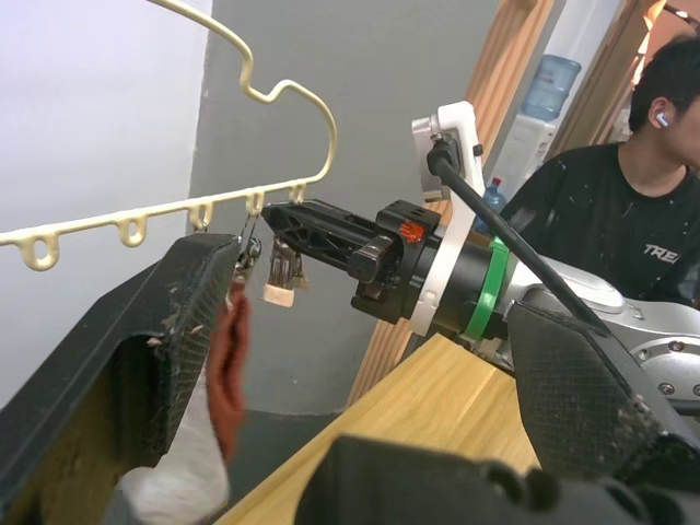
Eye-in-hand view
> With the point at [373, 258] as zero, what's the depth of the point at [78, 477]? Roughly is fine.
Around -145 mm
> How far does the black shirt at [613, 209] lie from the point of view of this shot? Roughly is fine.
Around 905 mm
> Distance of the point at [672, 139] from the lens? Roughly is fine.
Around 831 mm
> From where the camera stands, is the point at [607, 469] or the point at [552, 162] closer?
The point at [607, 469]
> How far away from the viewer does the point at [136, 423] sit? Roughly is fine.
Around 68 mm
